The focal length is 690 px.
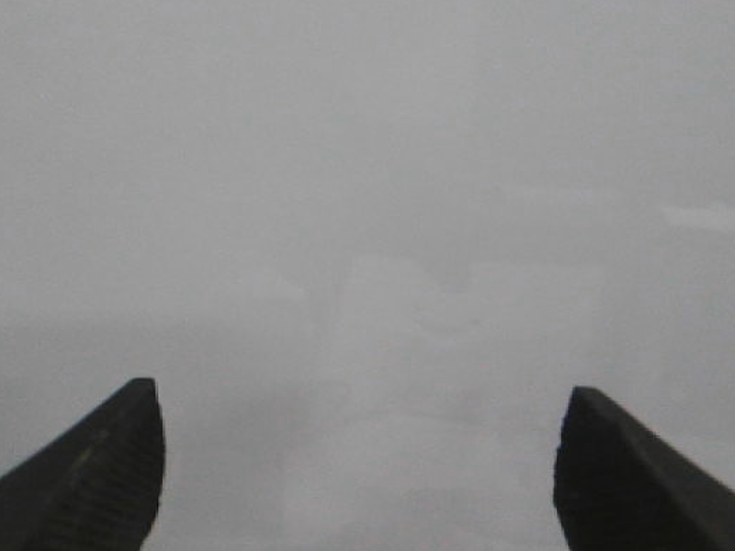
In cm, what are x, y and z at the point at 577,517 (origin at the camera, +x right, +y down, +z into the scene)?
(3.2, 3.7, 10.9)

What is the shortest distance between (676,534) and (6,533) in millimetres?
71

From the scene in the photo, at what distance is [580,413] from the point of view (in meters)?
0.11

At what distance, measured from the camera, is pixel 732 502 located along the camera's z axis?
8.2cm

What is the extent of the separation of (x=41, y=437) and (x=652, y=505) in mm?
187

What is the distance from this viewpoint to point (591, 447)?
103 mm

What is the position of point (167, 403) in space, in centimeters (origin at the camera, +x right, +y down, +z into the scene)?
(-6.2, 3.9, 22.0)

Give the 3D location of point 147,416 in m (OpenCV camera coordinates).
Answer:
(-0.032, 0.020, 0.104)

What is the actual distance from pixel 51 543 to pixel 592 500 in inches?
2.82

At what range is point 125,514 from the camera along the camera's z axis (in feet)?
0.32

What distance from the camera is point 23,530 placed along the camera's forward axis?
0.07 metres

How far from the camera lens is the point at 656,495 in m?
0.09

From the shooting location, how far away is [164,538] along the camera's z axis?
0.23 meters

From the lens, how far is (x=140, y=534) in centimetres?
10.3

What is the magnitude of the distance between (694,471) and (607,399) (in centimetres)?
2.1

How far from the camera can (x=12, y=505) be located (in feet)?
0.25

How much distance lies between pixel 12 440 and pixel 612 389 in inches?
7.37
